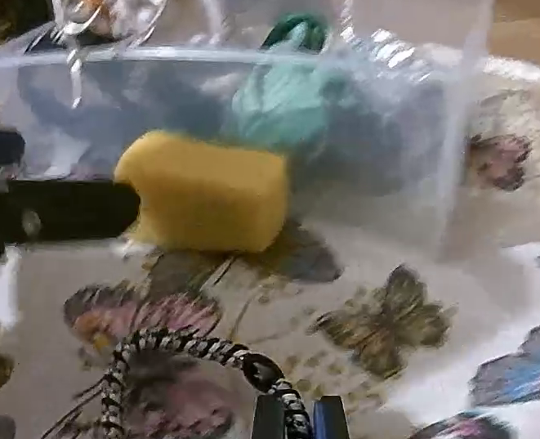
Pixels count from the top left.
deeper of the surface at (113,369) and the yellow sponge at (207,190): yellow sponge at (207,190)
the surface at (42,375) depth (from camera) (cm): 15.3
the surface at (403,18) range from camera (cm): 29.4
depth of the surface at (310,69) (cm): 16.8
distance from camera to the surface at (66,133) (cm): 24.9
